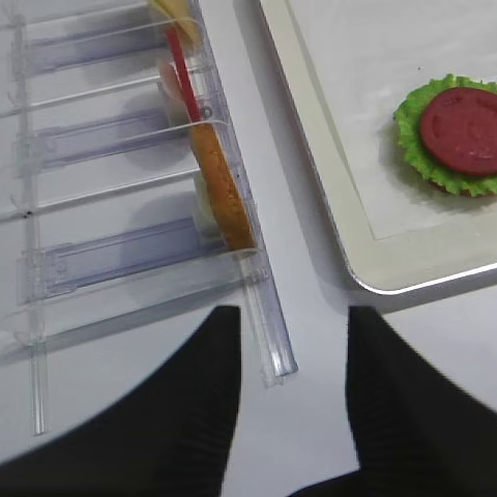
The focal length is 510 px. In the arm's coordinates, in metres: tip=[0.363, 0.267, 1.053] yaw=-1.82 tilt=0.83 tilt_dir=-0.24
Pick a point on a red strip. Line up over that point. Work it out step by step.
Red strip: pixel (173, 38)
Where the gripper would land: (298, 427)
Offset right in the picture ≈ -0.092 m
Offset up in the picture ≈ 0.273 m
Picture right, in the arm's axes = (cos(yaw), sin(yaw)) = (cos(-1.82), sin(-1.82)) = (-0.247, -0.969)
Picture up, in the arm's axes = (-sin(yaw), cos(yaw)) = (0.969, -0.247)
Move = offset right · picture right + offset up · picture up = -0.092 · (-0.247, -0.969) + 0.273 · (0.969, -0.247) = (0.287, 0.022) m
Goal = tip + move = (0.363, 0.267) + (0.287, 0.022) = (0.650, 0.289) m
Length of the move = √(0.287² + 0.022²) = 0.288 m
Lined up before the move (within 0.02 m)? 0.288 ≥ 0.02, so no
